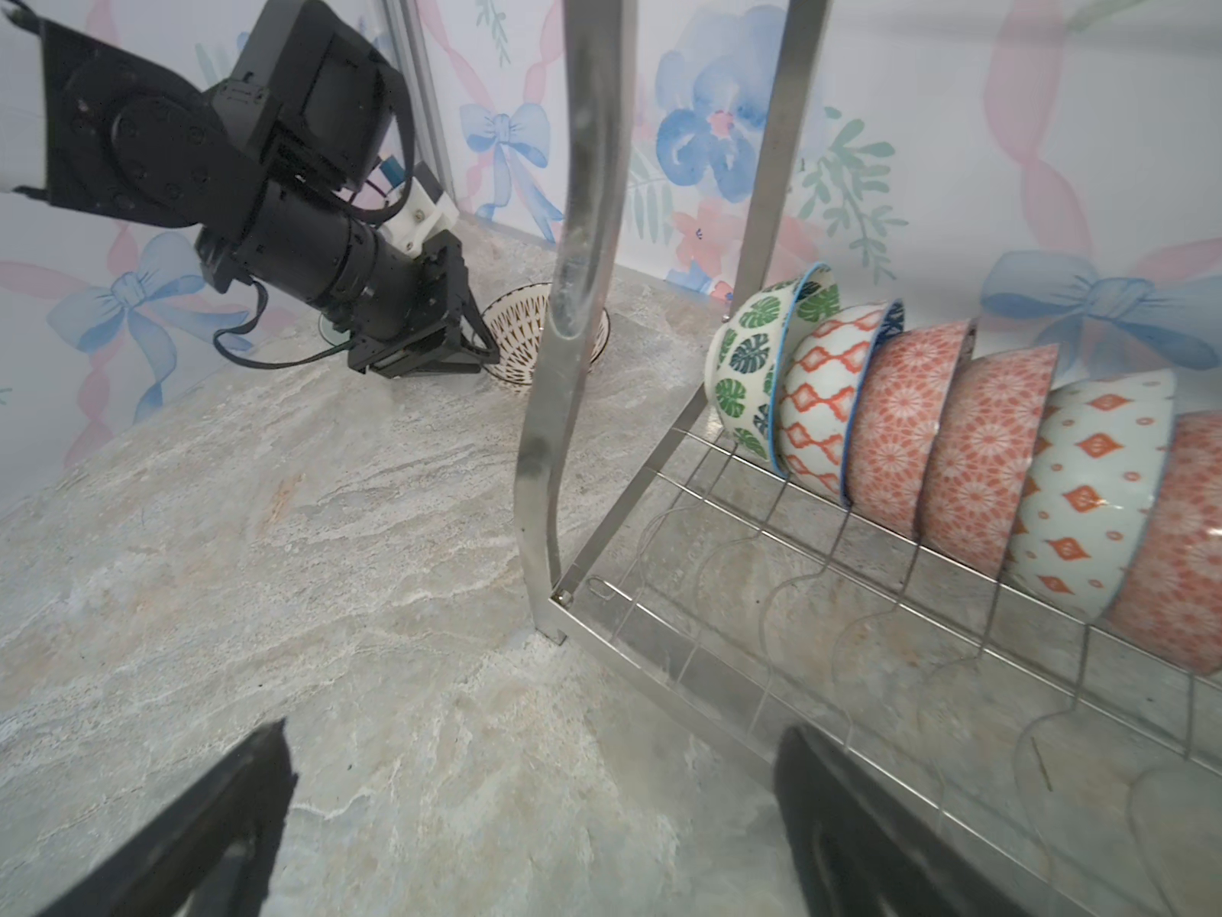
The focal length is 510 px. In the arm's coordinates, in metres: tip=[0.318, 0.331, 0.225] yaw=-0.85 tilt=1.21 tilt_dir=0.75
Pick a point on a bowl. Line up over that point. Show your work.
Bowl: pixel (1096, 472)
Where the gripper would land: (571, 880)
Gap right in the picture ≈ 0.240 m
Gap up in the picture ≈ 0.115 m
Picture right, in the arm's axes = (cos(yaw), sin(yaw)) = (cos(-0.85), sin(-0.85)) = (0.660, -0.751)
Picture up, in the arm's axes = (-sin(yaw), cos(yaw)) = (0.751, 0.660)
Move = gap right · picture right + gap up · picture up = 0.240 · (0.660, -0.751) + 0.115 · (0.751, 0.660) = (0.245, -0.104) m
Goal = tip + move = (0.318, 0.331) + (0.245, -0.104) = (0.563, 0.227) m
Distance to move = √(0.245² + (-0.104)²) = 0.266 m
Lined up already (within 0.02 m)? 0.266 ≥ 0.02, so no
